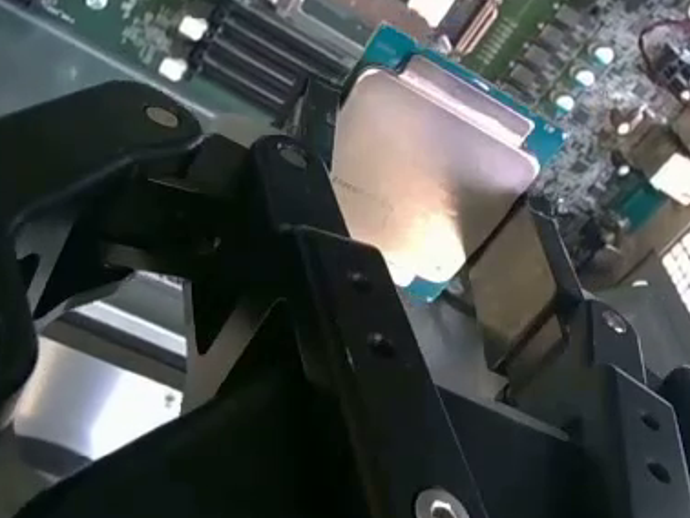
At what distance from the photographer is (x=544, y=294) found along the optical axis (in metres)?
0.128

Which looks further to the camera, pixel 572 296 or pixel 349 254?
pixel 572 296

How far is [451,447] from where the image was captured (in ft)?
0.234

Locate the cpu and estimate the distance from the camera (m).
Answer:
(424, 185), 0.144 m

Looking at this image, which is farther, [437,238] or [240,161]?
[437,238]

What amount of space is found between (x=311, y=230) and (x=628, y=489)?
0.154 ft

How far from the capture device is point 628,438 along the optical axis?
8.5 cm

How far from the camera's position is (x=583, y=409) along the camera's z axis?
0.096m

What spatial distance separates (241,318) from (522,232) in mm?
69

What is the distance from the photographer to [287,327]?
86 millimetres

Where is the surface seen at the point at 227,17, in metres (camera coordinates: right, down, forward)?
(-0.049, -0.101, 0.296)

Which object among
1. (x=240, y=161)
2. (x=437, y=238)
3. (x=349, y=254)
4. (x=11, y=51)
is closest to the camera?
(x=349, y=254)

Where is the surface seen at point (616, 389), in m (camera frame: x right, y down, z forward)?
(0.036, 0.017, 0.094)

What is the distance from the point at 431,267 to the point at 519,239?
22 millimetres

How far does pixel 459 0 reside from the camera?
0.286 meters

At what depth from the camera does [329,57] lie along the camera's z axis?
30.5cm

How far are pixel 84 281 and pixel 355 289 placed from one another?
3.7cm

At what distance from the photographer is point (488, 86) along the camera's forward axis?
0.441ft
